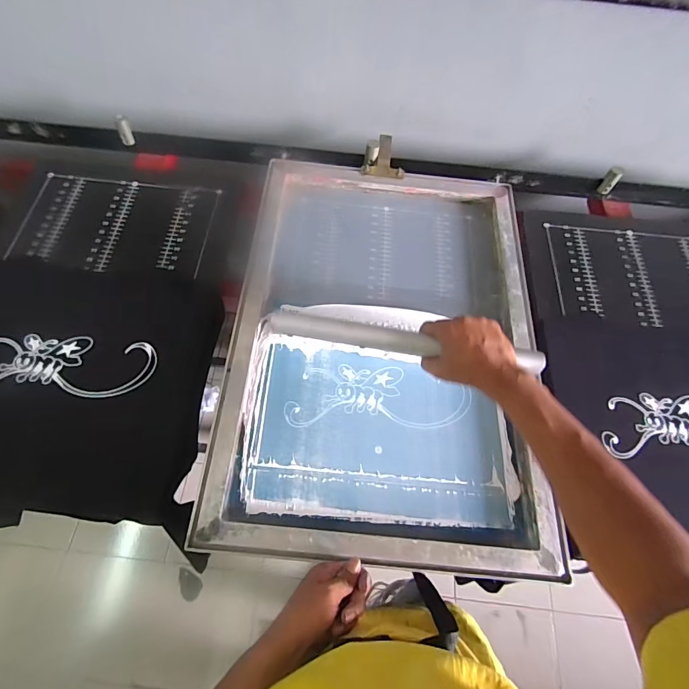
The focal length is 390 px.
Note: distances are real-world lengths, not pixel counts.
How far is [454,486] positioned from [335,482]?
0.534ft

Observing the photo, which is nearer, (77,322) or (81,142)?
(77,322)

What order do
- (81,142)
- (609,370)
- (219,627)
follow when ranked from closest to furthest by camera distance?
(609,370) < (81,142) < (219,627)

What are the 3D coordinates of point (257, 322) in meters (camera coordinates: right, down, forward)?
(-0.136, -0.034, 0.600)

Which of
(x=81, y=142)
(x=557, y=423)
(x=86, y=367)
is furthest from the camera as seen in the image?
(x=81, y=142)

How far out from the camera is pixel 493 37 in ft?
2.25

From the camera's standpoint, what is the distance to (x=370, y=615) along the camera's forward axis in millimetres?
496

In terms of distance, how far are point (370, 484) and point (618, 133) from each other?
0.79 metres

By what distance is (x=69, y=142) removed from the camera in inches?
29.55

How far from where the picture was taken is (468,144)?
2.689 ft

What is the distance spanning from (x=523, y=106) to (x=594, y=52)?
12.3cm

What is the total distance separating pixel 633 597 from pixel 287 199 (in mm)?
683

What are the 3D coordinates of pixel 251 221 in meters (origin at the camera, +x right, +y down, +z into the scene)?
(-0.167, -0.221, 0.688)

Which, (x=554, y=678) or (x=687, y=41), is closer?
(x=687, y=41)

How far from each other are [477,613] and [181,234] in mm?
1317

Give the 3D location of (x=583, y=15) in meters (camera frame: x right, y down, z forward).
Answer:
(0.380, -0.524, 0.620)

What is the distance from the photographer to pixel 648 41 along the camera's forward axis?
0.63 m

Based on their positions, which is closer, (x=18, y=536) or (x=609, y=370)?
(x=609, y=370)

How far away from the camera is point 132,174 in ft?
2.43

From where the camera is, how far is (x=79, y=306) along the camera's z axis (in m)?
0.60

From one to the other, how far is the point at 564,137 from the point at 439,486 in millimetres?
700

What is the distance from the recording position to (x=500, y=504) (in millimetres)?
535

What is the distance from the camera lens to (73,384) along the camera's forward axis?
0.56m
